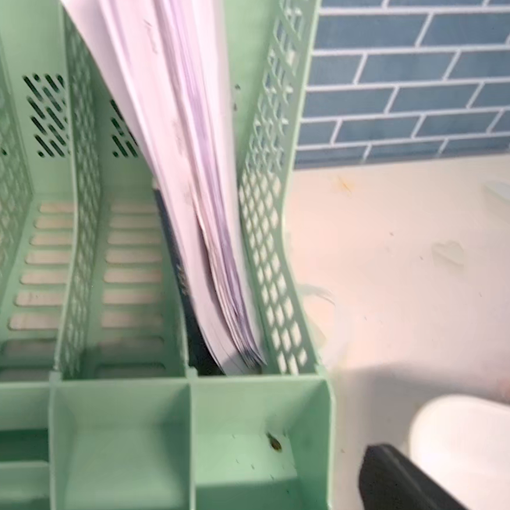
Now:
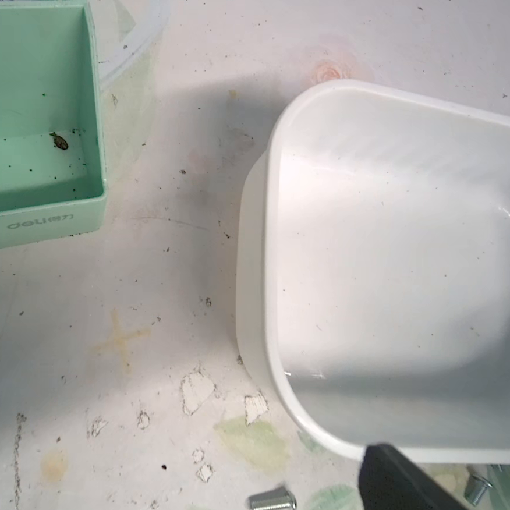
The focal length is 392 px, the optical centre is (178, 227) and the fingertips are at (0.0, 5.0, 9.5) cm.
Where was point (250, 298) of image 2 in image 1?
out of view
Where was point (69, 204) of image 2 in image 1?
out of view
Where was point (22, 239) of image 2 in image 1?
out of view
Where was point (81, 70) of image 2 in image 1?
[310, 409]
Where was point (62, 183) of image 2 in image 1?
[277, 482]
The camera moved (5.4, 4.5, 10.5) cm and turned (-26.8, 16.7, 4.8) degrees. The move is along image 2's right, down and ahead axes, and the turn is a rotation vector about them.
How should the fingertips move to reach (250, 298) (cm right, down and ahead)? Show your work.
Match in image 1: out of view, so can't triangulate
Depth by eye ≈ 19.7 cm
Right of the camera ≈ 3.6 cm
Down from the camera ≈ 3.4 cm
Offset = (right, down, depth) − fingertips = (3.6, 3.4, 19.7) − (0.0, 5.0, 9.5) = (3.6, -1.6, 10.2) cm
Would the fingertips close on that exact spot? no
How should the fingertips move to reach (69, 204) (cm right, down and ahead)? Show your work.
Match in image 1: out of view, so can't triangulate
Depth by eye ≈ 18.1 cm
Right of the camera = (x − centre x) × depth / focal length = (69 − 178) × 18.1 / 392 = -5.0 cm
Down from the camera = (y − centre y) × depth / focal length = (204 − 227) × 18.1 / 392 = -1.1 cm
Offset = (right, down, depth) − fingertips = (-5.0, -1.1, 18.1) − (0.0, 5.0, 9.5) = (-5.0, -6.1, 8.6) cm
Would the fingertips close on that exact spot? no
